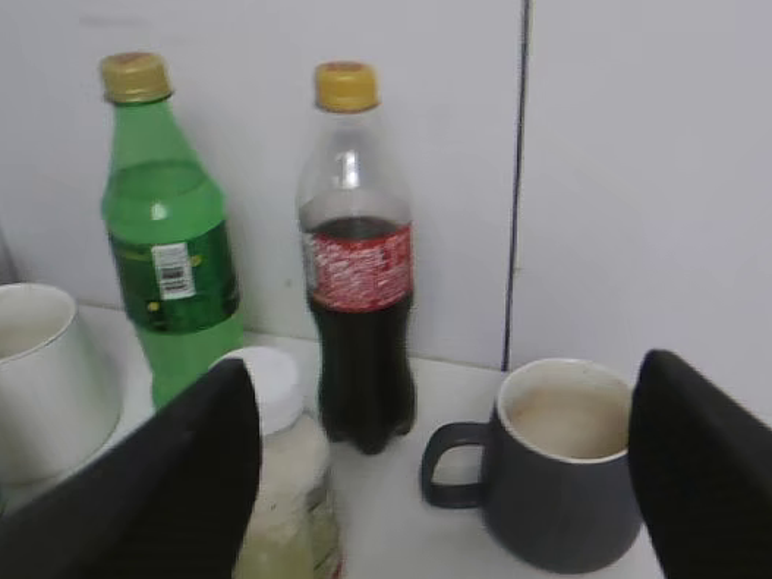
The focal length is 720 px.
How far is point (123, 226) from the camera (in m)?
0.357
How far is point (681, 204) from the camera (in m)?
0.420
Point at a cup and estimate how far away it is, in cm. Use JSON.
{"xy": [552, 494], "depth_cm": 33.9}
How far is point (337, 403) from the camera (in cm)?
42.2
